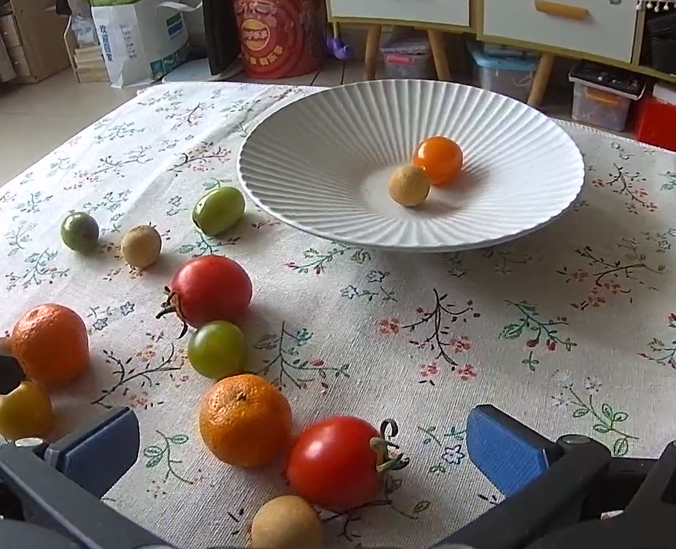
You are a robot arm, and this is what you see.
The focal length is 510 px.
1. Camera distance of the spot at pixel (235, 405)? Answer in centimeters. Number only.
18
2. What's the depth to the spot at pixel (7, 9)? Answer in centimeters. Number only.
163
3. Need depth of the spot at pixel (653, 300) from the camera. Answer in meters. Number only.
0.24
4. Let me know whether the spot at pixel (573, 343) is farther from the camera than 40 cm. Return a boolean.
False
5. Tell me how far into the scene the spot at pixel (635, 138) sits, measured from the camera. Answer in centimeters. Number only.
104
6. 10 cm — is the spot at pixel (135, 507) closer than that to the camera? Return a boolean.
False
